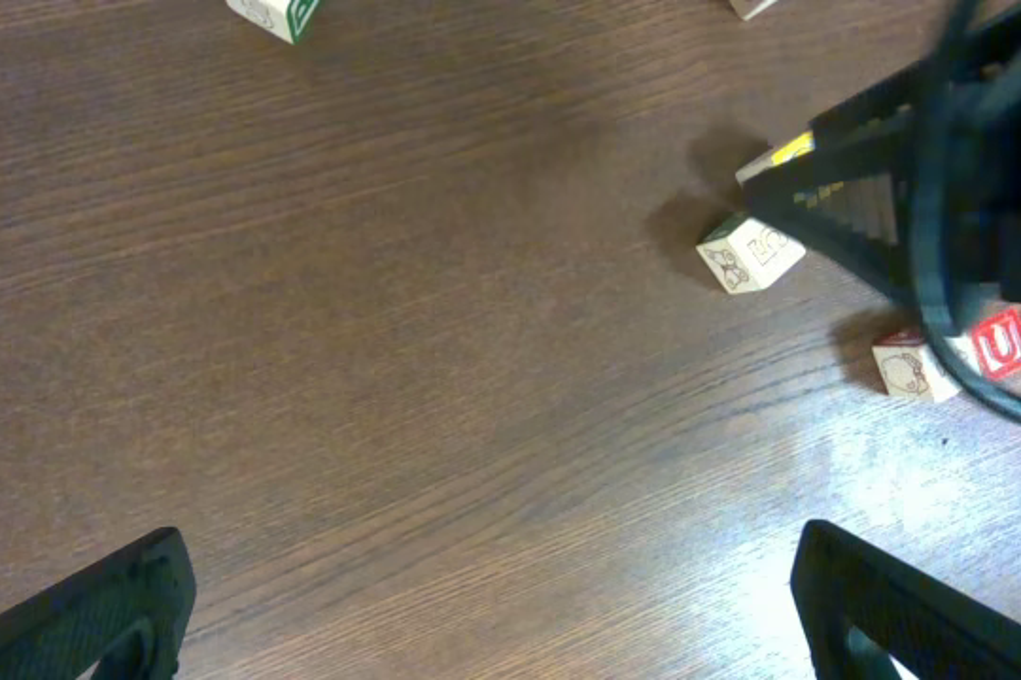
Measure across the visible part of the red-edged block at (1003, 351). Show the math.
Physical span ≈ 3.2 cm
Edge pixels: (993, 315), (1010, 375)
Span in pixels = √((1010 − 993)² + (375 − 315)²) = 62 px
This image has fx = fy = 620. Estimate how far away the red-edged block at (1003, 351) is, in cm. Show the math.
Distance from the camera = focal length × physical span / span in pixels = 620 × 3.2 / 62 = 32.0 cm
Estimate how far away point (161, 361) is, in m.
0.261
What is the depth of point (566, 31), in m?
0.298
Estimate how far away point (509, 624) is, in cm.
28.7
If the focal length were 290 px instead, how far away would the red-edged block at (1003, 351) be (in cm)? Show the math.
Distance from the camera = focal length × physical span / span in pixels = 290 × 3.2 / 62 = 15.0 cm
